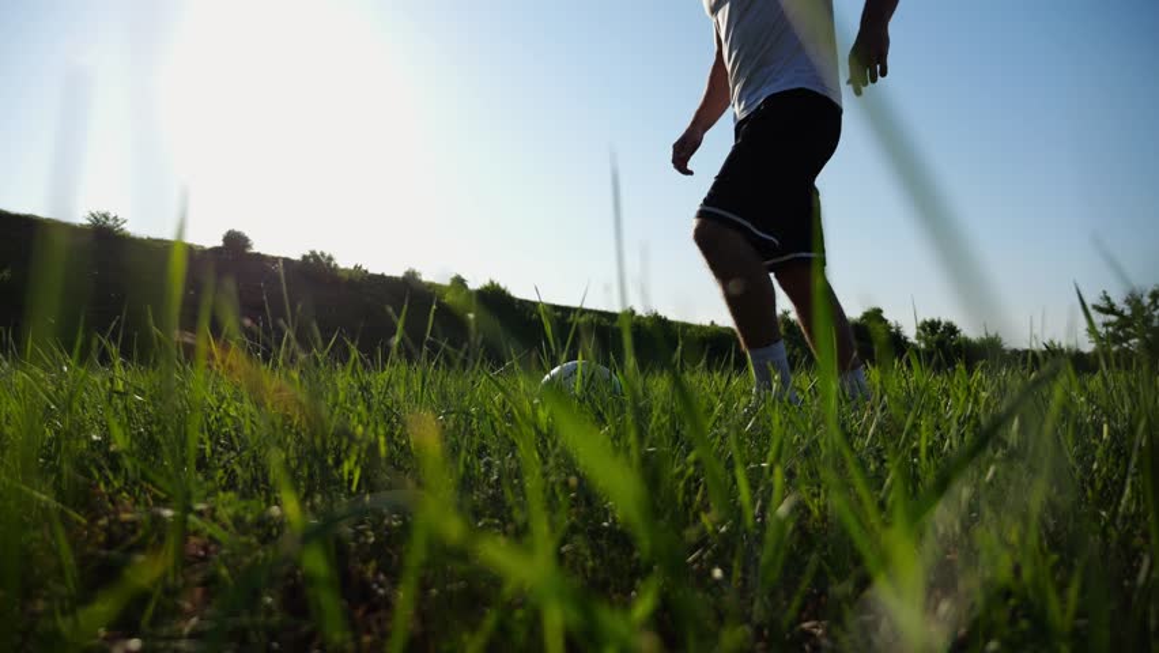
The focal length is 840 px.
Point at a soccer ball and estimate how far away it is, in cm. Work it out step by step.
Position in the image: (582, 377)
Edge pixels: (543, 377), (619, 380)
Size in the image = √((619 - 543)² + (380 - 377)²) = 76 px
Actual size ≈ 19.4 cm
Distance = focal length · actual size / size in the image = 840 · 19.4 / 76 = 214.4 cm
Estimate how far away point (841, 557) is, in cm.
126.1
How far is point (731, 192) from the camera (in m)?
2.75
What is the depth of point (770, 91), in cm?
286.9
